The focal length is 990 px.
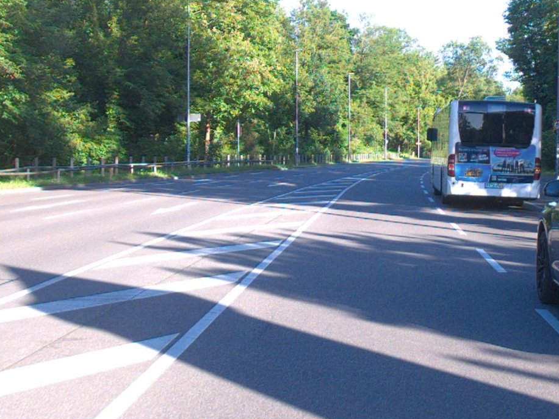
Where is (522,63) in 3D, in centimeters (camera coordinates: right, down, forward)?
(1963, -1125, 7795)

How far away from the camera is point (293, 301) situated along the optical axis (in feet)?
33.4

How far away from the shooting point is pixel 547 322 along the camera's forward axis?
9.19 metres

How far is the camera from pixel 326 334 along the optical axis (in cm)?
847

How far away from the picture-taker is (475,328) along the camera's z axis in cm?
884

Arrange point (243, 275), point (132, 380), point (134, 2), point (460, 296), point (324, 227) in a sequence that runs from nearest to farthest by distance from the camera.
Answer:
point (132, 380), point (460, 296), point (243, 275), point (324, 227), point (134, 2)

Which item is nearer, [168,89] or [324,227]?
[324,227]

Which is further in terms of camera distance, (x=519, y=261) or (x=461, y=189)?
(x=461, y=189)

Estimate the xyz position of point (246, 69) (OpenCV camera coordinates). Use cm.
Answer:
(-227, -906, 6692)

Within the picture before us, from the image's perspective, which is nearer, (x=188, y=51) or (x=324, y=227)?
(x=324, y=227)

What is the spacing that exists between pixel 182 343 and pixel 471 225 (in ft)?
47.1

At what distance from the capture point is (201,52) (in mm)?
66557

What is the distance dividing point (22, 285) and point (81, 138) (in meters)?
42.0

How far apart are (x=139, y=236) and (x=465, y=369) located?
1096 centimetres

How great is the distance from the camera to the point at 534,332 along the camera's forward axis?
8642 millimetres

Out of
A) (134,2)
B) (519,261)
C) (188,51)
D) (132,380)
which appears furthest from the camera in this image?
(188,51)

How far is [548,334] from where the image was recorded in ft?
28.1

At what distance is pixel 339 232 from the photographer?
18965mm

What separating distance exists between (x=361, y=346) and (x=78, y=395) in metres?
2.48

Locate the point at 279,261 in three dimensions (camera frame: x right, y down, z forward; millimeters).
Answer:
(3, 688, 13882)

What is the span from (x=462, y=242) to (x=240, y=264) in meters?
5.43

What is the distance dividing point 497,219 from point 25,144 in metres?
29.2

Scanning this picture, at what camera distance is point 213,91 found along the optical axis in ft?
214
